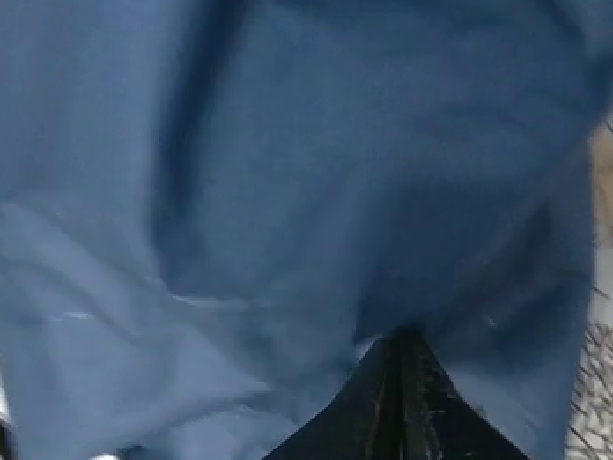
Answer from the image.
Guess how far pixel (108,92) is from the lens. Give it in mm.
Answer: around 102 millimetres
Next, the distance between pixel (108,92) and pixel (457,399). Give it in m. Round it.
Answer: around 0.06 metres
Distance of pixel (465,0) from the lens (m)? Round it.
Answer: around 0.10 metres
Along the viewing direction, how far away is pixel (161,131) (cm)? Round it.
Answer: around 10 centimetres
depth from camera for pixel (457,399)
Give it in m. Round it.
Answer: around 0.11 metres
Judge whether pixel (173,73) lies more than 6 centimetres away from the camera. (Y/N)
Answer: Y
